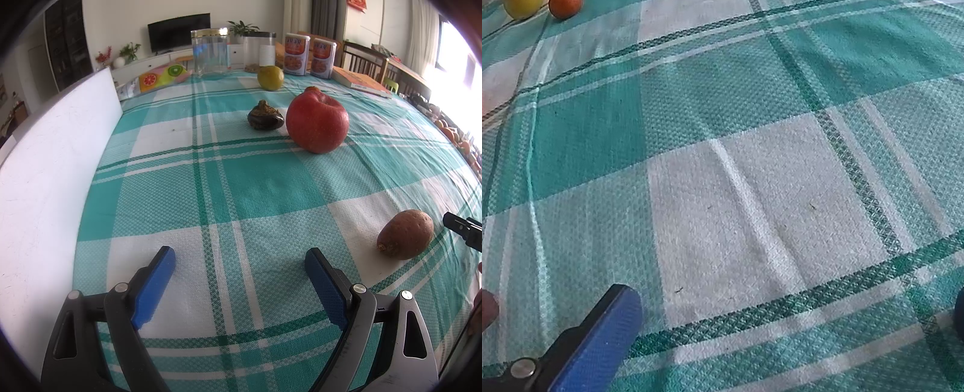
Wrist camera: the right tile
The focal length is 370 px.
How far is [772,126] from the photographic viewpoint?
6.19 inches

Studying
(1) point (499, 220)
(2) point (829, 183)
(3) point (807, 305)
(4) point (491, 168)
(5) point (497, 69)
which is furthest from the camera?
(5) point (497, 69)

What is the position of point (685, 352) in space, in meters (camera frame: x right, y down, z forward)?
(-0.013, 0.049, 0.111)

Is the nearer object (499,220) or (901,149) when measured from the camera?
(901,149)

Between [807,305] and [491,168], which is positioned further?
[491,168]

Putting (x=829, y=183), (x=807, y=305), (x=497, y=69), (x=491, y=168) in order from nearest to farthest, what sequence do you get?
1. (x=807, y=305)
2. (x=829, y=183)
3. (x=491, y=168)
4. (x=497, y=69)

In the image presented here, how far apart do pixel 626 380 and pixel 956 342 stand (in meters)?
0.105

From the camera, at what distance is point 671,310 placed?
0.394 feet

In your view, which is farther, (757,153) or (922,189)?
(757,153)

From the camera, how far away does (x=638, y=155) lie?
165mm

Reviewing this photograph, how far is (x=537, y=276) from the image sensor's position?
139mm

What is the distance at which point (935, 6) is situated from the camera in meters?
0.191

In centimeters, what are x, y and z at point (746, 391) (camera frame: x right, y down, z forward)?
(0.5, 5.8, 10.1)

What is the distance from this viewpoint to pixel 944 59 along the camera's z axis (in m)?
0.161

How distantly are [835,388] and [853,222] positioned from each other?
57 mm

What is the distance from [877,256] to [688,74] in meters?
0.135

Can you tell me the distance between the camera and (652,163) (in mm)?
160

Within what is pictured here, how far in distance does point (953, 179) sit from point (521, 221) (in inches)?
7.39

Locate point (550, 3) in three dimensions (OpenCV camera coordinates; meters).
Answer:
(-0.162, -0.164, 0.275)

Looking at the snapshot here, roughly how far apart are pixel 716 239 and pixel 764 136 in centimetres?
5.0

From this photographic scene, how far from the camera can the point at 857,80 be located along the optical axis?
16.3cm

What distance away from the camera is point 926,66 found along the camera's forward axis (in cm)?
16.0

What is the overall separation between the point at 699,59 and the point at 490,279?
0.515 feet
